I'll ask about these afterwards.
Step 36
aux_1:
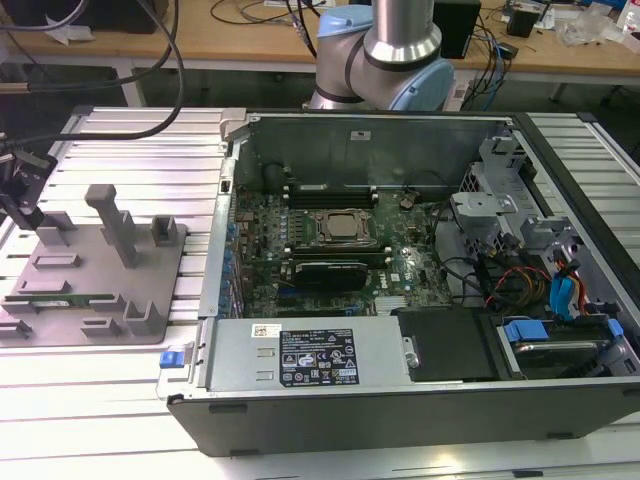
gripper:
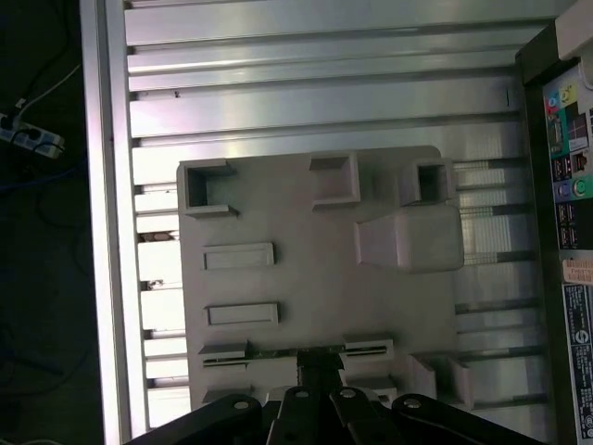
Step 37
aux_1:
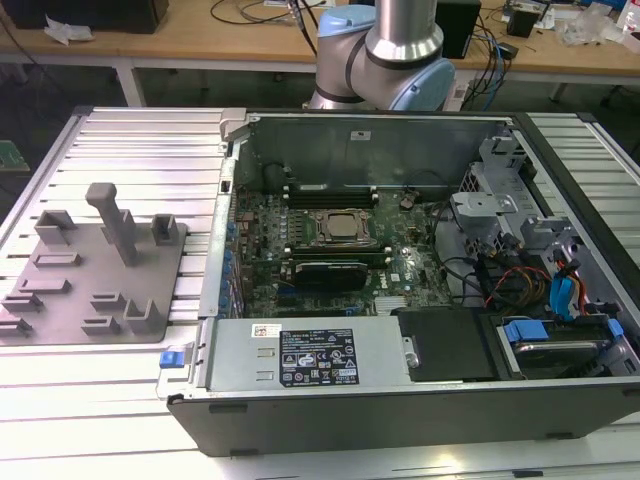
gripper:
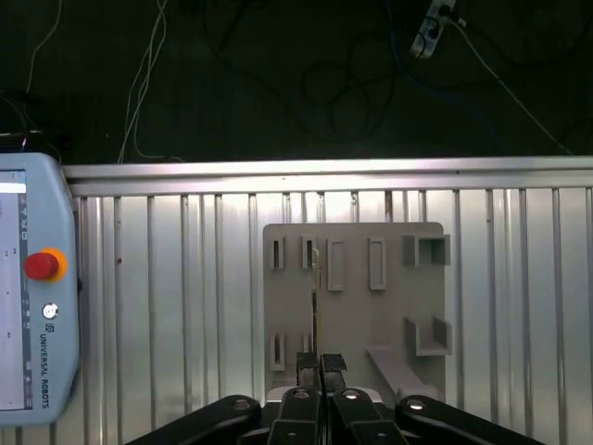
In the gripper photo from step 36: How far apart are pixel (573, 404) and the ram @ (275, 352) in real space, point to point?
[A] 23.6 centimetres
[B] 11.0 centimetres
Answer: [A] 23.6 centimetres
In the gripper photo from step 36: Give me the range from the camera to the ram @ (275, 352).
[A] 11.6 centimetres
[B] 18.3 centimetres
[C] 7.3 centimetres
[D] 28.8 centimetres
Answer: [D] 28.8 centimetres
